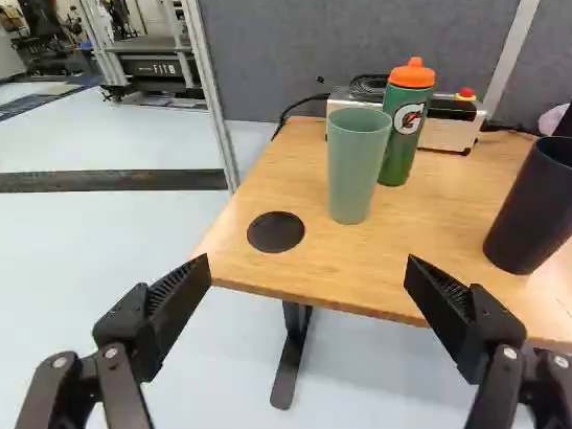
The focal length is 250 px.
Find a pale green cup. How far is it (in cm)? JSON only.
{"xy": [358, 178], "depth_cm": 35.0}
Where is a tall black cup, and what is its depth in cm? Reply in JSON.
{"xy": [569, 175], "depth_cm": 23.8}
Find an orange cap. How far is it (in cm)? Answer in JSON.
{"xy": [409, 75], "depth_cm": 37.6}
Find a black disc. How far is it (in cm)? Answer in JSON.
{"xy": [276, 230], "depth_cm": 40.5}
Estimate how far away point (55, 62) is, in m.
4.116
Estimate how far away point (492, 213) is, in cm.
42.9
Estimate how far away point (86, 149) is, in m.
2.120
